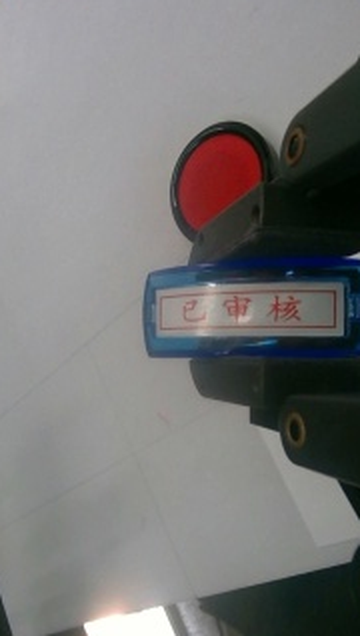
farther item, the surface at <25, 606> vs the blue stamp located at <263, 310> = surface at <25, 606>
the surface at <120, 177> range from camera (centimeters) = 31
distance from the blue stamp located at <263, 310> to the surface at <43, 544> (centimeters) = 38
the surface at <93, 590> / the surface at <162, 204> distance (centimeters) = 31
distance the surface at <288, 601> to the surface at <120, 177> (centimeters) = 31
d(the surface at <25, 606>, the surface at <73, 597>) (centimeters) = 8
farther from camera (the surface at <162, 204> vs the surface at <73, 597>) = surface at <73, 597>
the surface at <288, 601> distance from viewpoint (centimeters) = 26
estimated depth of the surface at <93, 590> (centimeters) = 34
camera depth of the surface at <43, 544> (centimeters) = 38
